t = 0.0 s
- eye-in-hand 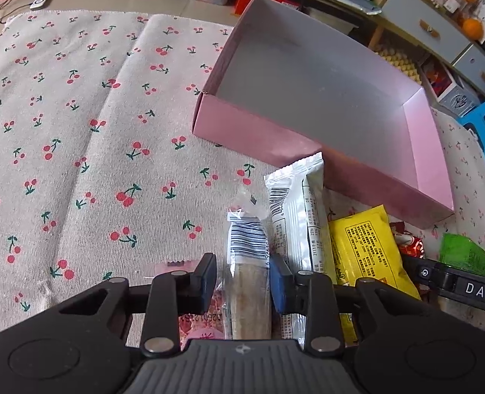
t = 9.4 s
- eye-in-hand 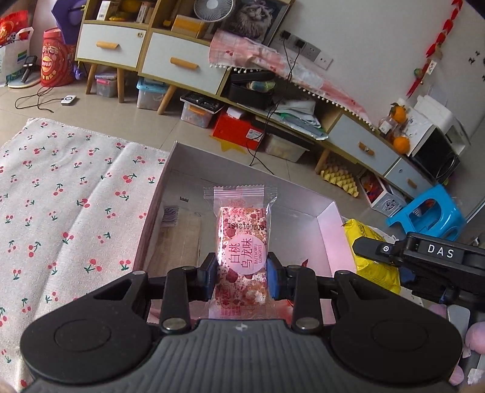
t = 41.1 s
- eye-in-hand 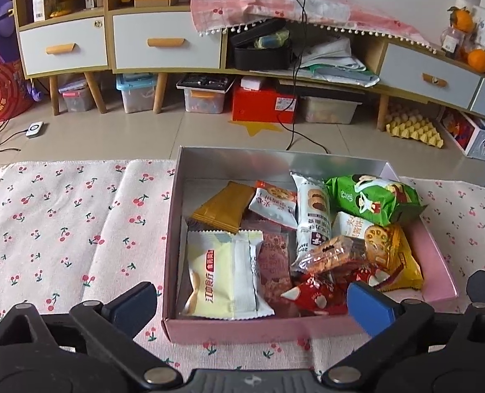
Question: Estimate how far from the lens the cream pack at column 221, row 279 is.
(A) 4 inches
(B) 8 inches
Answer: B

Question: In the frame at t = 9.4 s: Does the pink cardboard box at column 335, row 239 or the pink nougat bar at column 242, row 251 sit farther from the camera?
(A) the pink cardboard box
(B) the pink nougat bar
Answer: A

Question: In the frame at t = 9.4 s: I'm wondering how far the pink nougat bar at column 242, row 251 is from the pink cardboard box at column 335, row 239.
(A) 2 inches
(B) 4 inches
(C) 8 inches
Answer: C

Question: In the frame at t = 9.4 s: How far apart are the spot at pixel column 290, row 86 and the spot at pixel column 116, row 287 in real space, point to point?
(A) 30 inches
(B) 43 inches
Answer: B

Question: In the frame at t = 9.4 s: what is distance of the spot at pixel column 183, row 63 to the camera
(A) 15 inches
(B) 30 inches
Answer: B

